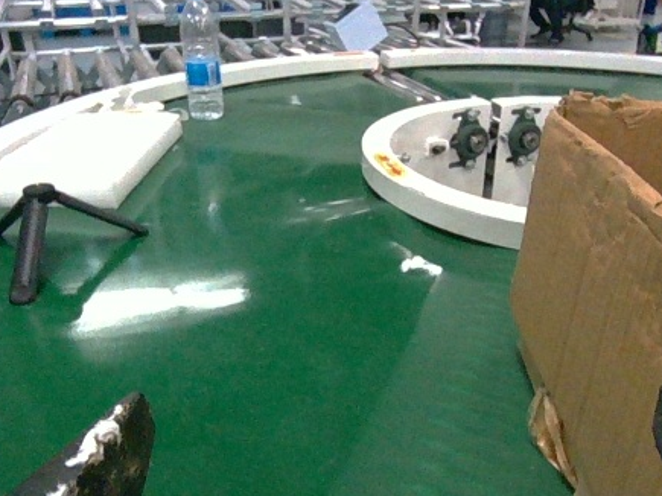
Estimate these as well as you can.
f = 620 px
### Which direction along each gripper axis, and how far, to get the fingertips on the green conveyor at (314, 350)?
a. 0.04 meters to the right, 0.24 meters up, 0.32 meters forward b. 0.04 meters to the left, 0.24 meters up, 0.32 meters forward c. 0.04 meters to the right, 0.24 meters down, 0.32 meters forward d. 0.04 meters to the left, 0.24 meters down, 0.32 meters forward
d. 0.04 meters to the left, 0.24 meters down, 0.32 meters forward

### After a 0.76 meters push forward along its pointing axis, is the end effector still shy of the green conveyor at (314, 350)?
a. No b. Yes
a. No

